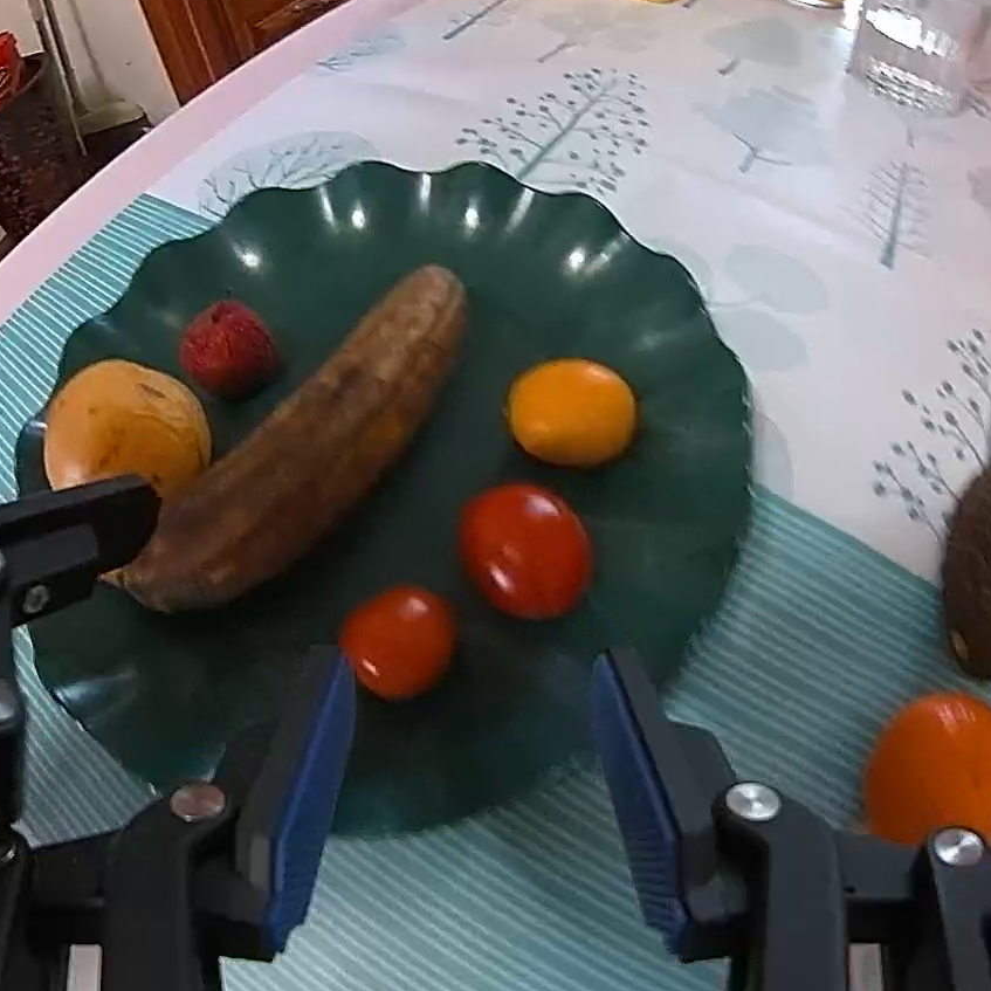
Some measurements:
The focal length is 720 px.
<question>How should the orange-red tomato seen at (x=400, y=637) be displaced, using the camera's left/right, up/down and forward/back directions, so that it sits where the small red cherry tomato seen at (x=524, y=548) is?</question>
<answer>right 0.031 m, then up 0.022 m, then forward 0.006 m</answer>
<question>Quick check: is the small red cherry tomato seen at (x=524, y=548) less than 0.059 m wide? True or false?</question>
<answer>true</answer>
